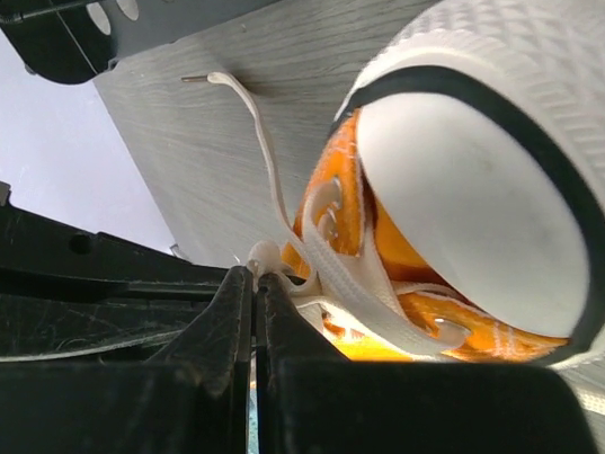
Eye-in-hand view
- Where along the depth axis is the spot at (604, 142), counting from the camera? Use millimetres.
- The depth is 72 mm.
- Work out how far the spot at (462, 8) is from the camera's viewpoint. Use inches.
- Its depth is about 3.5 in.
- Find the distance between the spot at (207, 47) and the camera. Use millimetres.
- 265 mm.
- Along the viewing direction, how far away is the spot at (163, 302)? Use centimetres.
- Close to 16.1 cm.
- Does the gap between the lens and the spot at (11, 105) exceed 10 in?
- yes
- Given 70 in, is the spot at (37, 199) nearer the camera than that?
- yes
